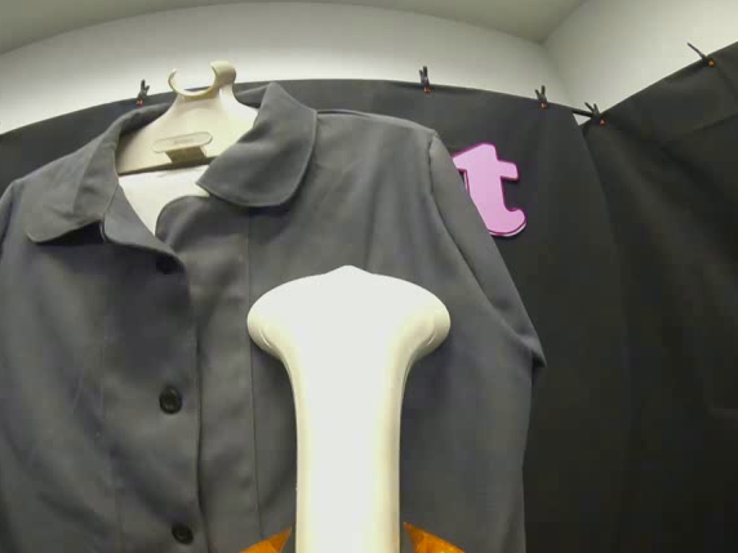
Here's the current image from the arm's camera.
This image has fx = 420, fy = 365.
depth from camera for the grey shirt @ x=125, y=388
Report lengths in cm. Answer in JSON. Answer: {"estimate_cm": 22.9}
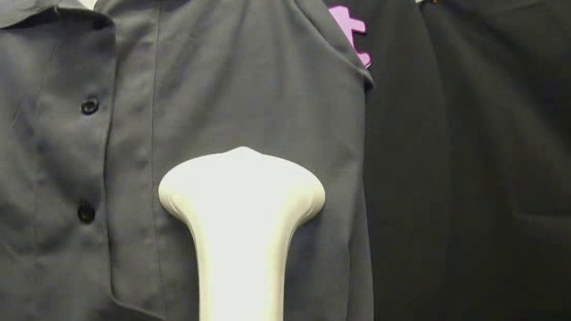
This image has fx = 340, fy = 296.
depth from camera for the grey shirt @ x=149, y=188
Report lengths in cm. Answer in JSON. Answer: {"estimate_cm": 24.3}
